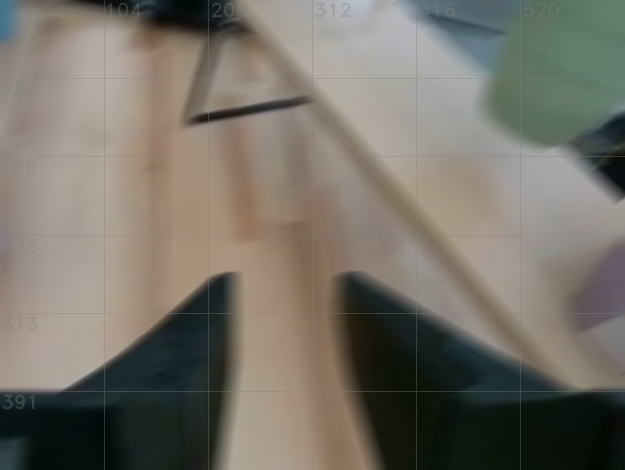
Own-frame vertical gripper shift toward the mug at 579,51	up
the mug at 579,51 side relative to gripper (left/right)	right
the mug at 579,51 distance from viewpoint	263 mm
